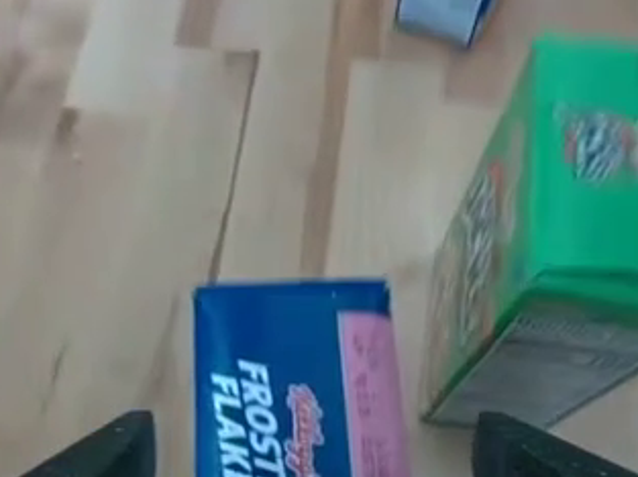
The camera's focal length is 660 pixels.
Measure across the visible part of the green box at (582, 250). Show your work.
Physical span ≈ 10.5 cm
Opposite edges: (569, 415), (600, 39)
Span in pixels = √((600 - 569)² + (415 - 39)²) = 377 px
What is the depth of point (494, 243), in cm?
17.3
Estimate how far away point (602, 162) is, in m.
0.145
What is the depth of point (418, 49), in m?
0.315
